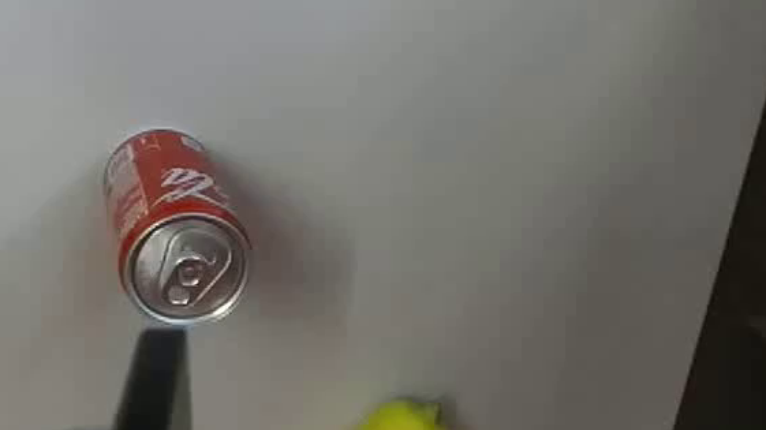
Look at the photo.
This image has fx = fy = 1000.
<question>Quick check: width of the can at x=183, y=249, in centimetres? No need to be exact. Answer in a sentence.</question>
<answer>The real-world width of the can at x=183, y=249 is close to 5 centimetres.</answer>
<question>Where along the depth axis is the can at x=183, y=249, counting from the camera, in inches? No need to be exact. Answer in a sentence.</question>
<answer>The camera is separated from the can at x=183, y=249 by 16 inches.</answer>
